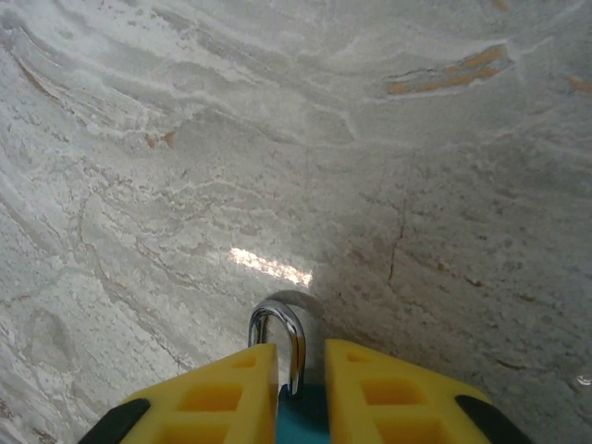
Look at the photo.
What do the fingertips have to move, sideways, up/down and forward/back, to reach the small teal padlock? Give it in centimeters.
right 0.0 cm, then down 1.5 cm, then back 0.5 cm
